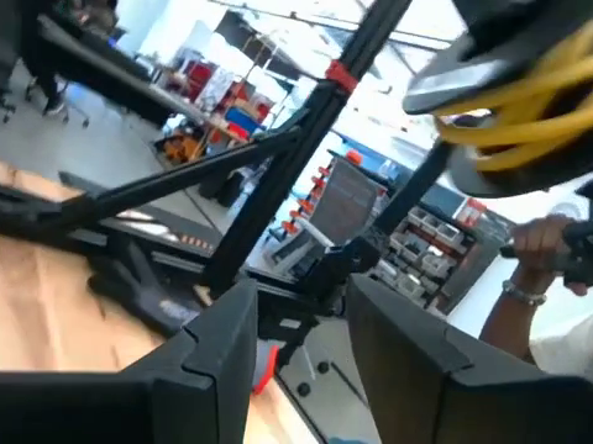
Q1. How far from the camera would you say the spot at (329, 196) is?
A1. 2.289 m.

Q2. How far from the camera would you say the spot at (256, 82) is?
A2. 4.446 m.

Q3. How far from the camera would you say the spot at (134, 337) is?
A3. 0.339 m.

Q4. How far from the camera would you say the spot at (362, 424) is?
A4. 2.014 m.

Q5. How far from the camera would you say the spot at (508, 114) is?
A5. 0.121 m.

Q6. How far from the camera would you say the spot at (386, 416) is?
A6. 0.082 m.

